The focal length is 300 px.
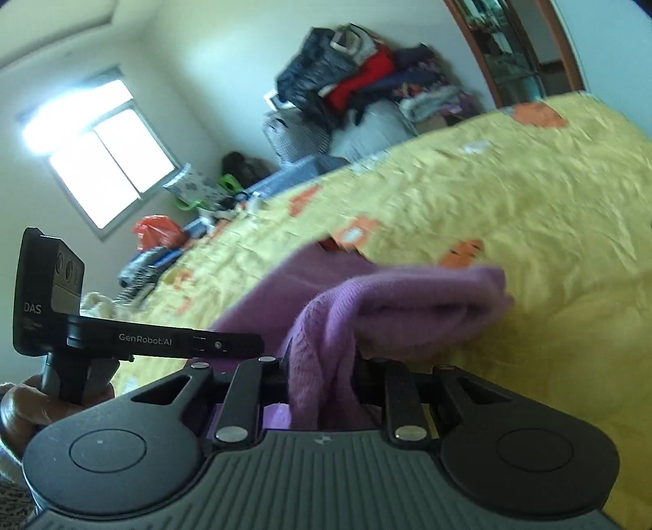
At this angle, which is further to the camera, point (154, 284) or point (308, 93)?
point (308, 93)

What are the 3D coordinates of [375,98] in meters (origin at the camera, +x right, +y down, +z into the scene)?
(0.348, -1.169, 1.760)

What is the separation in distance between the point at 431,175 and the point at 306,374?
0.46 meters

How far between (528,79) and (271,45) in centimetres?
294.2

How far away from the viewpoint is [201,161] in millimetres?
2821

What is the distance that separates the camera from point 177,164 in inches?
102.47

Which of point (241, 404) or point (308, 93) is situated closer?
point (241, 404)

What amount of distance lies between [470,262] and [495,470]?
264mm

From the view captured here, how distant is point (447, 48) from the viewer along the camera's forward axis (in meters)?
1.62

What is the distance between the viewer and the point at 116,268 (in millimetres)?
2049

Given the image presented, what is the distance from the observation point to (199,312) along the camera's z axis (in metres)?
0.59

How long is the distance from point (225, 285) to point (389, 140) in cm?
157.5

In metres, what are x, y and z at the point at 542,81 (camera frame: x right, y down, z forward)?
(2.567, -2.264, 2.326)

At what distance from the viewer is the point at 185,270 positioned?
87.8 cm

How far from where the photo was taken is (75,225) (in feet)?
5.87

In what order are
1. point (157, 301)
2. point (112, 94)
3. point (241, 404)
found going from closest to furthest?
point (241, 404), point (157, 301), point (112, 94)

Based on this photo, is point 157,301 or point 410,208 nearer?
point 410,208

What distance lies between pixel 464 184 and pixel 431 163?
0.14 meters

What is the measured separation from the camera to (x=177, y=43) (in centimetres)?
221.3

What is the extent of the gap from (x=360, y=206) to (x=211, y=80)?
2906 millimetres

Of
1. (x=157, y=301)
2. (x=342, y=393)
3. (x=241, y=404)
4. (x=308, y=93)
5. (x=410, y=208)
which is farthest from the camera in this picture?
(x=308, y=93)

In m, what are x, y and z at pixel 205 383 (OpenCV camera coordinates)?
(-0.033, 0.031, 0.079)

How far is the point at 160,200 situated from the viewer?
2.42m
